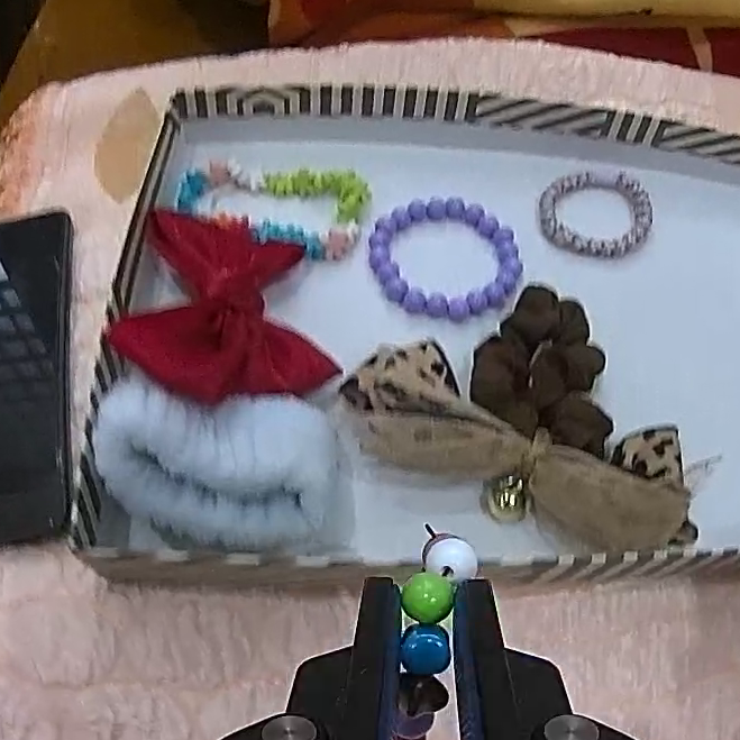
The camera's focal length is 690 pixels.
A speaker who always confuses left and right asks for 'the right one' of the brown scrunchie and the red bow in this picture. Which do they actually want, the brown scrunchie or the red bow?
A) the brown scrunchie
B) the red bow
B) the red bow
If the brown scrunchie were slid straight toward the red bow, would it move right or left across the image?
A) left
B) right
A) left
